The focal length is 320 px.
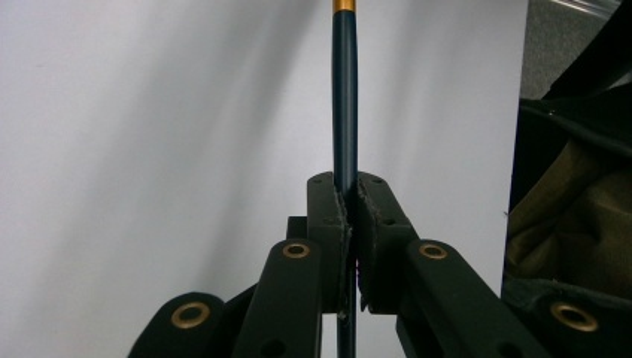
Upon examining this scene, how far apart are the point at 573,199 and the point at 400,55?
23.2 centimetres

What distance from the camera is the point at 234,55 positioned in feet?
0.687

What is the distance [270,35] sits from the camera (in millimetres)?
216

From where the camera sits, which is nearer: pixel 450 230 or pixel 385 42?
pixel 450 230

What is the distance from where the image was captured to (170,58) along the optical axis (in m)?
0.204

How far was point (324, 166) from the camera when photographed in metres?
0.196

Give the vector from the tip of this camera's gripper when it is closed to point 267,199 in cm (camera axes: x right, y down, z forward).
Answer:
(-3.8, 0.4, 7.4)

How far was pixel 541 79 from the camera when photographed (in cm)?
114.1

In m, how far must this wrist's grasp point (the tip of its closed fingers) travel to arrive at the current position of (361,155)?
0.091

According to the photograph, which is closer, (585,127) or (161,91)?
(161,91)

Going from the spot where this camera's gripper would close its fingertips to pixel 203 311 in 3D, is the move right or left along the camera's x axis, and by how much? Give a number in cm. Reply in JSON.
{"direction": "left", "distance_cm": 3.0}

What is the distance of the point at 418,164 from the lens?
0.665 feet

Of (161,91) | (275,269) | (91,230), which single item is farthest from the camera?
(161,91)

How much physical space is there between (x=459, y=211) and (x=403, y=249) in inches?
5.47

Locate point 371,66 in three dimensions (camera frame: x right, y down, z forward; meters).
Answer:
(0.037, -0.076, 0.218)

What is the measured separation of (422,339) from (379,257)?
19mm

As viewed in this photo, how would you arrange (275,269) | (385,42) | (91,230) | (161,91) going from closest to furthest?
(275,269) → (91,230) → (161,91) → (385,42)

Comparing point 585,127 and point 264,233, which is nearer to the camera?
point 264,233

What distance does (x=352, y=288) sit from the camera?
9.2 centimetres

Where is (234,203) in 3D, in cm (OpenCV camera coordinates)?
(-4.7, 1.4, 18.5)

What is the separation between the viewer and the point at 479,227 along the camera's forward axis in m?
0.196

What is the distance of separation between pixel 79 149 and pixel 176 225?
72 millimetres

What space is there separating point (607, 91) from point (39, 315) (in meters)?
0.600

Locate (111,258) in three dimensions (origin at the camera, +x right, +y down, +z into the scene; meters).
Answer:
(-0.109, 0.042, 0.170)

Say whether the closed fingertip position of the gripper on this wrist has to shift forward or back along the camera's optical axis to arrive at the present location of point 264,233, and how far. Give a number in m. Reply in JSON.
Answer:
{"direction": "forward", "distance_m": 0.069}

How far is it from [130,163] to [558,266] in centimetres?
34.7

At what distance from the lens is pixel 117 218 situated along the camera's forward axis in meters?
0.176
